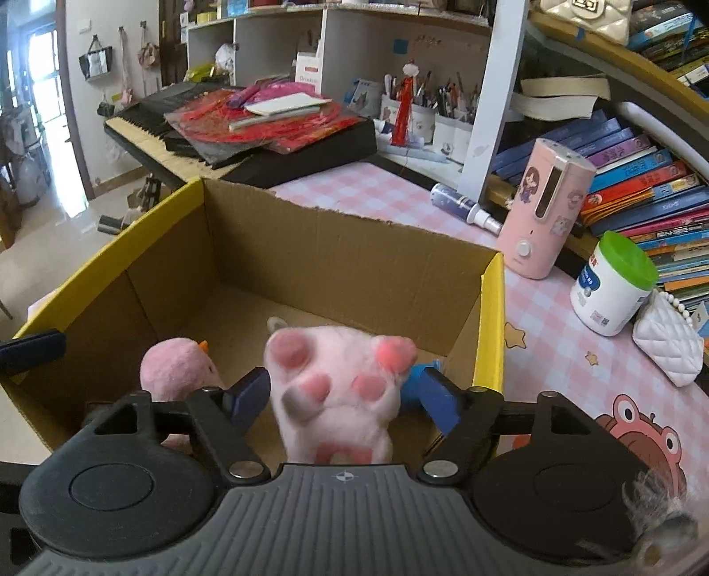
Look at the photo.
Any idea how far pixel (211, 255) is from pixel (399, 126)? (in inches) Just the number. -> 14.7
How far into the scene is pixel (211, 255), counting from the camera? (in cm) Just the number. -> 28.6
